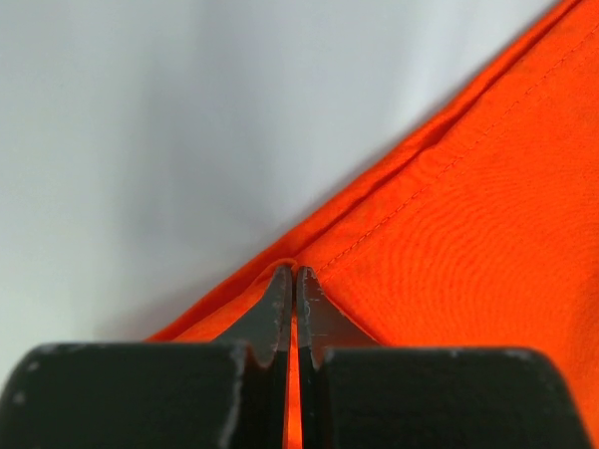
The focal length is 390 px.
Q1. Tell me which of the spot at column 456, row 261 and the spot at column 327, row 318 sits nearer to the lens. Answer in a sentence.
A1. Looking at the spot at column 456, row 261 and the spot at column 327, row 318, what sits nearer the lens is the spot at column 327, row 318.

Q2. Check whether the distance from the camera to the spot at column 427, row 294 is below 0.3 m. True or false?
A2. true

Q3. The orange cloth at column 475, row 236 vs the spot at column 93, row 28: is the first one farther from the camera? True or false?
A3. true

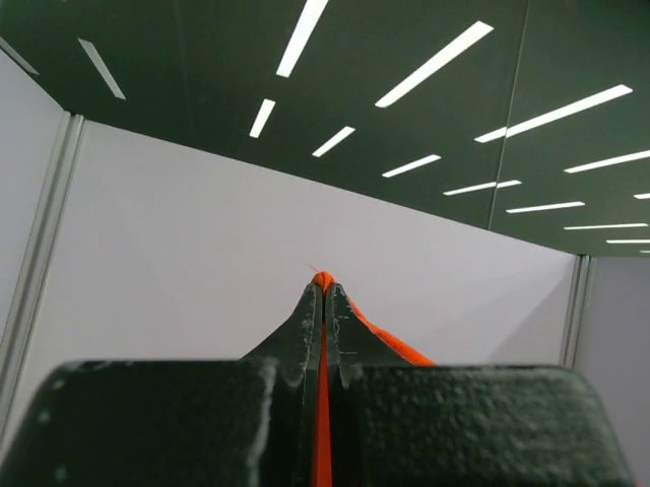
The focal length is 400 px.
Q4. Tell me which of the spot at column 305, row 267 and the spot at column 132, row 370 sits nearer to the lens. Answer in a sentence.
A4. Looking at the spot at column 305, row 267 and the spot at column 132, row 370, what sits nearer the lens is the spot at column 132, row 370.

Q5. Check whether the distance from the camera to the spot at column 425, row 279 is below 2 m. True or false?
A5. true

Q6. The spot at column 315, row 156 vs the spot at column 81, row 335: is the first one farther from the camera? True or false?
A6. true

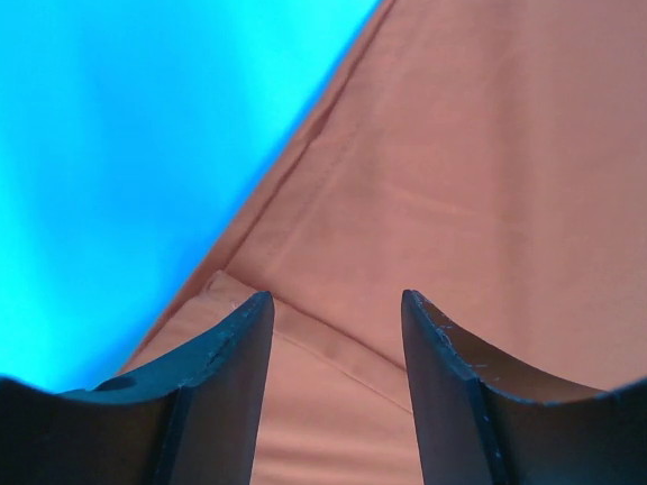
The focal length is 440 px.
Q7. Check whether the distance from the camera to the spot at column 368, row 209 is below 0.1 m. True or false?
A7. false

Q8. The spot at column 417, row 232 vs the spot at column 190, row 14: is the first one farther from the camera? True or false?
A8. true

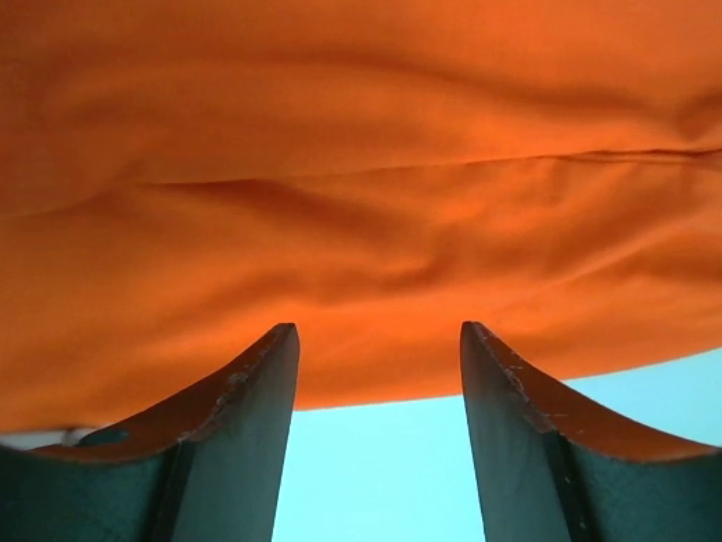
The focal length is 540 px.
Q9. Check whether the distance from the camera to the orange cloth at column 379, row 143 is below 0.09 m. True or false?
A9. false

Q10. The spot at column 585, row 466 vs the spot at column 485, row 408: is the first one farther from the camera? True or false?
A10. false

